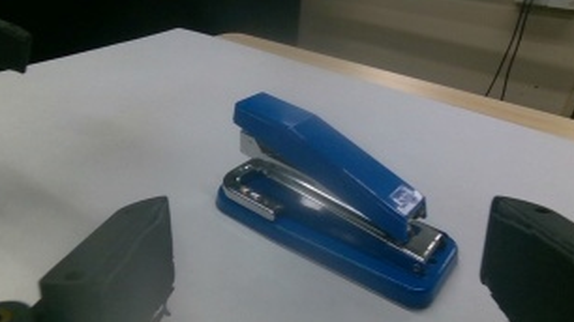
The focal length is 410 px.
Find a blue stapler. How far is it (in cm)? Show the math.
Position in the image: (312, 191)
Opposite edges: (242, 151), (454, 259)
Span in pixels = sqrt((454 - 242)^2 + (259 - 151)^2) = 238 px
Actual span ≈ 12.7 cm
Depth = focal length * actual span / span in pixels = 410 * 12.7 / 238 = 21.9 cm
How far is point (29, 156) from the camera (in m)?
0.28
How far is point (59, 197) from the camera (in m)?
0.25
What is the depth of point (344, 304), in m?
0.18
